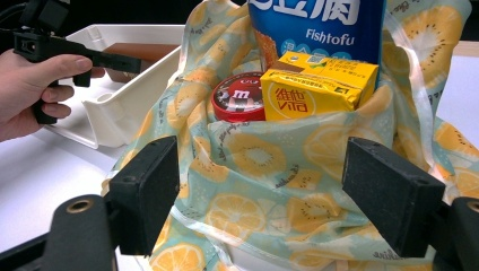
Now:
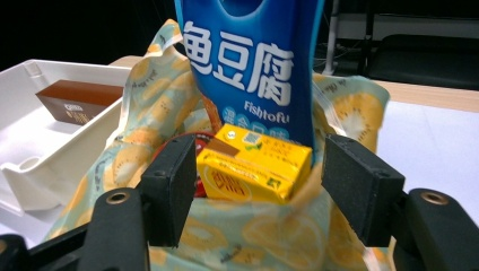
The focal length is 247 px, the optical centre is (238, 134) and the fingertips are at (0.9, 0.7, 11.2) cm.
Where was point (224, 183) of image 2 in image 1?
[287, 101]
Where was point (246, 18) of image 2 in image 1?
out of view
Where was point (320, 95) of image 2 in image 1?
[387, 17]
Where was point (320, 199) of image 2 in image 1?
[385, 114]
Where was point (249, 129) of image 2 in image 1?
[311, 54]
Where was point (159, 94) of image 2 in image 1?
[215, 39]
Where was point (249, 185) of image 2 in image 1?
[314, 95]
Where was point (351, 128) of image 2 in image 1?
[423, 45]
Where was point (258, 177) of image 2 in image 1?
[325, 86]
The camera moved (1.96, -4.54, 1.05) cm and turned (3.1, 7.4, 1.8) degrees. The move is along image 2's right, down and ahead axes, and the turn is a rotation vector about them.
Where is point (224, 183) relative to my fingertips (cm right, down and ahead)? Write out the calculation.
Same point in image 1: (287, 101)
Lens distortion: small
Without the rotation = (287, 101) rotated by (-3.1, -7.4, -1.8) degrees = (253, 114)
Disparity in y = 114 − 183 = -69 px
Pixels from centre = 114 − 134 = -20 px
Depth = (focal length × move down − pixels from centre × move ahead) / disparity = (247 × (-4.54) − (-20) × 1.05) / (-69) = (-1121.38 − (-21)) / (-69) = -1100.38 / (-69) = 15.9 cm
Right of the camera = (x − centre x) × depth / focal length = (224 − 238) × 15.9 / 247 = -0.9 cm
Down from the camera = (y − centre y) × depth / focal length = (183 − 134) × 15.9 / 247 = 3.2 cm
Offset = (right, down, depth) − fingertips = (-0.9, 3.2, 15.9) − (0.9, 0.7, 11.2) = (-1.8, 2.5, 4.7) cm
If I closed now, would that point be between the fingertips? no
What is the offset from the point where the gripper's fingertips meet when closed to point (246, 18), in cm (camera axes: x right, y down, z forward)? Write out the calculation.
Same point in image 1: out of view, so can't triangulate
Estimated depth ≈ 16.4 cm
Right of the camera = (x − centre x) × depth / focal length = (246 − 238) × 16.4 / 247 = 0.5 cm
Down from the camera = (y − centre y) × depth / focal length = (18 − 134) × 16.4 / 247 = -7.7 cm
Offset = (right, down, depth) − fingertips = (0.5, -7.7, 16.4) − (0.9, 0.7, 11.2) = (-0.4, -8.4, 5.2) cm
If I closed now, would that point be between the fingertips? no
